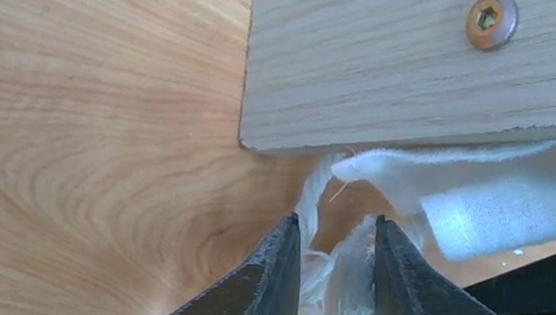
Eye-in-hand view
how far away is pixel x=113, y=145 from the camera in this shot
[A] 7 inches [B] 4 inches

A

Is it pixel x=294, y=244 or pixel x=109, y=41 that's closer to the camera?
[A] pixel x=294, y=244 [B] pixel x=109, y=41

A

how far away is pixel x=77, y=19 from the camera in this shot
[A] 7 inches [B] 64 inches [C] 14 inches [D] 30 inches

A

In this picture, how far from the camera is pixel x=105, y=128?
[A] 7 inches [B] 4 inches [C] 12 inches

A

